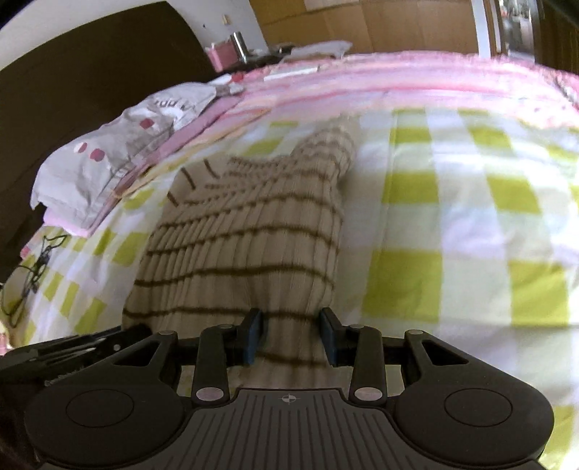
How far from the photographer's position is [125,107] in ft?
2.689

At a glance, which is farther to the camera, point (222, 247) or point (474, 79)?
point (474, 79)

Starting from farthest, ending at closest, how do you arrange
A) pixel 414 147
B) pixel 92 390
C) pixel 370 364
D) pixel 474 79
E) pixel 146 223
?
pixel 474 79, pixel 146 223, pixel 414 147, pixel 370 364, pixel 92 390

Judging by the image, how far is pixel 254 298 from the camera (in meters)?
0.137

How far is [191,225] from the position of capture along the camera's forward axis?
0.200 m

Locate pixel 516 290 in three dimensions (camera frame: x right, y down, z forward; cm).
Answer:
(16.3, 2.9, 14.1)

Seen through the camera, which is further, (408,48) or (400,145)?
(408,48)

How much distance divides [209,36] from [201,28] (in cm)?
9.0

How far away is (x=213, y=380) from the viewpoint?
0.200ft

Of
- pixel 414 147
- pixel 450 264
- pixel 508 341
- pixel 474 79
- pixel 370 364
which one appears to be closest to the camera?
pixel 370 364

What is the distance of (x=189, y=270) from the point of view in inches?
6.80

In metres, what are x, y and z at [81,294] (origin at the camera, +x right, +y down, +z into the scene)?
(-0.306, 0.066, 0.306)

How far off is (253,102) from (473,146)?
644 millimetres

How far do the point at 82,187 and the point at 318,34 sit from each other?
6.690 ft

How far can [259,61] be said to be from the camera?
116.4cm

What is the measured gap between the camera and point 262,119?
566mm

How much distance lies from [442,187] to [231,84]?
83.5cm

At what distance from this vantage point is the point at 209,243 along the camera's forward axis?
0.604ft

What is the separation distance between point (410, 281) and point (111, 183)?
1.867ft

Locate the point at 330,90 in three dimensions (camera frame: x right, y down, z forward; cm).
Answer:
(9.9, -38.9, 57.7)

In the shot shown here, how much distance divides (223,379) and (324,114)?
497mm

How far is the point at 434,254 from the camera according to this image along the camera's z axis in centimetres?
18.5
